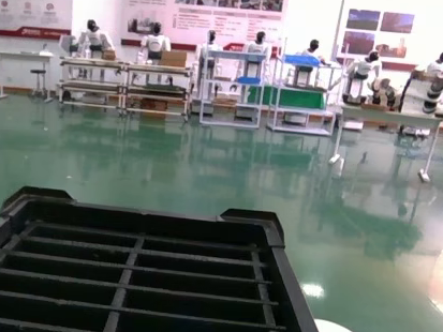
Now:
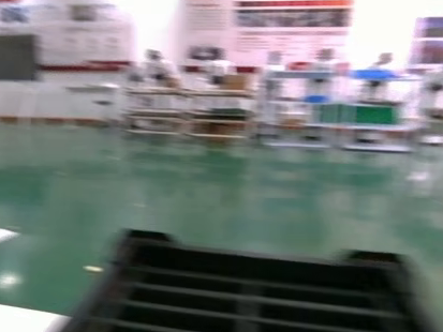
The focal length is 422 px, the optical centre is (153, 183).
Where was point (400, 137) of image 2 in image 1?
[321, 121]
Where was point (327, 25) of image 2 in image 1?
[262, 8]
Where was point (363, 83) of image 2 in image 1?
[290, 67]
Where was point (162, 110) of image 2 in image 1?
[98, 83]
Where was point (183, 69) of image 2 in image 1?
[121, 42]
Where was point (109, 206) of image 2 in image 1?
[39, 177]
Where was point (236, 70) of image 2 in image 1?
[173, 46]
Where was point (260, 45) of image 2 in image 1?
[198, 23]
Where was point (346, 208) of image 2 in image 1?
[269, 185]
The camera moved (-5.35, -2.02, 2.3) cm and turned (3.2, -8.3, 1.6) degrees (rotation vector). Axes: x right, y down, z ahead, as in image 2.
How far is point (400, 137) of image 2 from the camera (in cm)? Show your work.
Match in image 1: (321, 121)
Lens distortion: small
With the camera's turn undone = (321, 121) rotated by (-3.2, 8.3, -1.6) degrees = (394, 136)
Shift in x = 394 − 400 = -6 px, too small to triangulate
Depth ≈ 531.0 cm
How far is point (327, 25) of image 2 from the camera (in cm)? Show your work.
Match in image 1: (262, 8)
Lens distortion: small
With the camera's turn undone = (262, 8) rotated by (-3.2, 8.3, -1.6) degrees = (322, 23)
Shift in x = 322 − 327 = -5 px, too small to triangulate
Depth ≈ 564.3 cm
